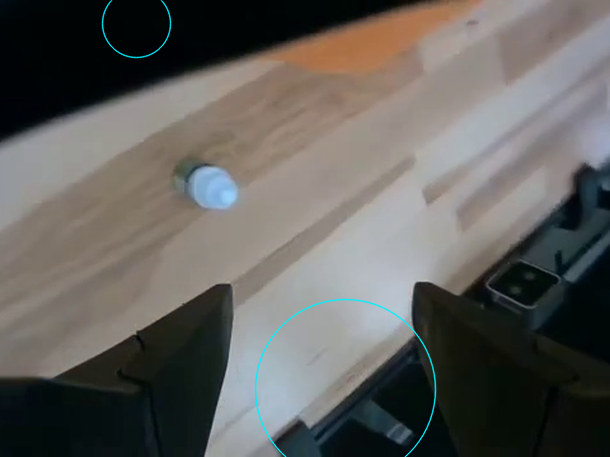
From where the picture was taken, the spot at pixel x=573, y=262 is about 96 inches away.
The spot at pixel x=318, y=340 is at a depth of 11 inches.
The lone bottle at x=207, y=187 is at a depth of 7 inches.
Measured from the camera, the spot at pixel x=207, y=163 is 8 inches away.
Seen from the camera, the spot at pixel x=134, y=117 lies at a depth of 7 inches.
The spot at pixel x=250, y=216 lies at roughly 9 inches from the camera.
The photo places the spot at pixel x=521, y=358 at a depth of 3 inches.
